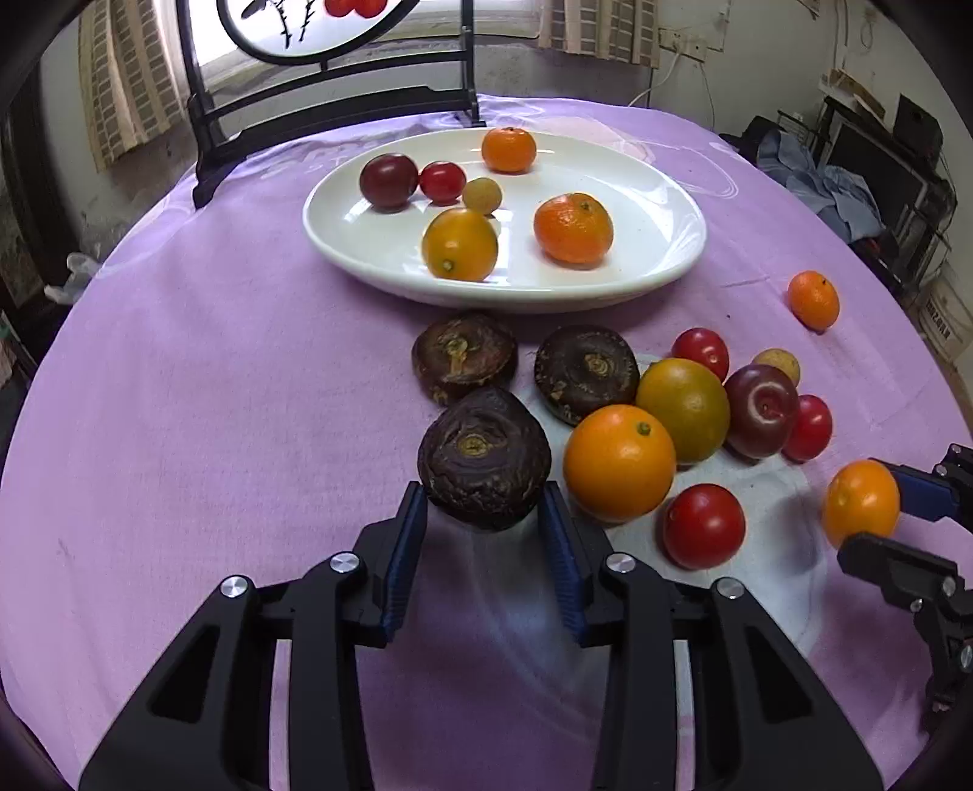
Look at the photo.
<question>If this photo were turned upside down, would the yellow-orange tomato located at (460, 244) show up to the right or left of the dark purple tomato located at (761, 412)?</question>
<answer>Right.</answer>
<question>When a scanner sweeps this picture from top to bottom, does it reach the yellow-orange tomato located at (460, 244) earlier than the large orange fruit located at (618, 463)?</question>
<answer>Yes.</answer>
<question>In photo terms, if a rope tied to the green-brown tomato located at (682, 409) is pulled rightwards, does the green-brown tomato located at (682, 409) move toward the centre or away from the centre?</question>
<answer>Away from the centre.</answer>
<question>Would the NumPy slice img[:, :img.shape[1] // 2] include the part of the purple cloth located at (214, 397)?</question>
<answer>Yes.</answer>
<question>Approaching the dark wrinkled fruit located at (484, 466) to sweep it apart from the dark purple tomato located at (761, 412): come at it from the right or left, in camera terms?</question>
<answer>Right.</answer>
